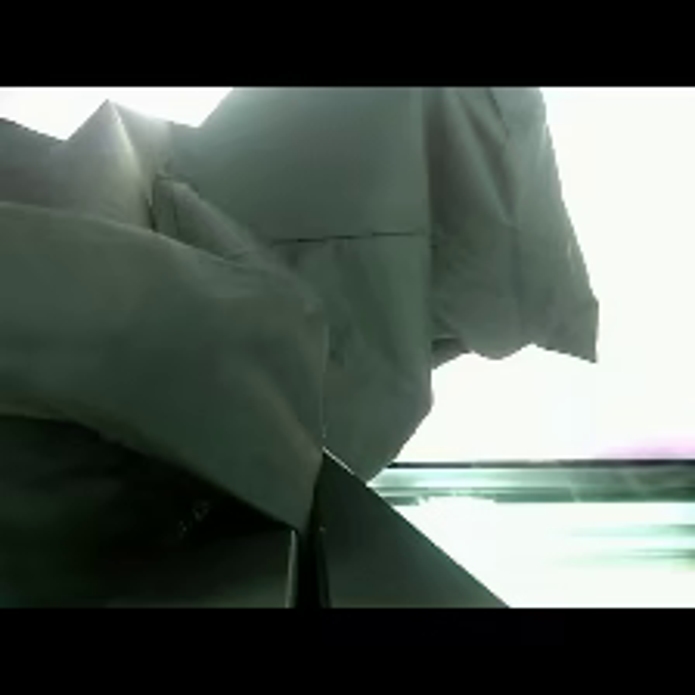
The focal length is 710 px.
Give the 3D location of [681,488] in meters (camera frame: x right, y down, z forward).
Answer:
(0.213, 0.058, 0.402)

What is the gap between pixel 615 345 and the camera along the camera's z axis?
0.367 metres

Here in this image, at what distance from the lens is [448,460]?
0.392 metres

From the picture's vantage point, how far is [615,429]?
1.270ft

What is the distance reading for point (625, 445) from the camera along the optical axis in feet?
1.280

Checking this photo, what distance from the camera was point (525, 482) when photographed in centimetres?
39.8

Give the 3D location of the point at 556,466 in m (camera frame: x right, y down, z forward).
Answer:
(0.143, 0.045, 0.397)

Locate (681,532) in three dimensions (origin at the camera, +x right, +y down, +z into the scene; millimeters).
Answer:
(216, 83, 407)

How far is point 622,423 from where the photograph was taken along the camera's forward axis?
1.265ft

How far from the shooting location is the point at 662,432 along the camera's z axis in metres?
0.387

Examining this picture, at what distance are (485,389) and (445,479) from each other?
57 mm

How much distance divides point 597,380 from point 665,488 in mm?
82

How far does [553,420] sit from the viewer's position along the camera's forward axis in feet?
1.262

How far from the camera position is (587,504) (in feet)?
1.318

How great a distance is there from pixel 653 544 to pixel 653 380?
0.102 m

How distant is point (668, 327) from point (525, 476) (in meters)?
0.107
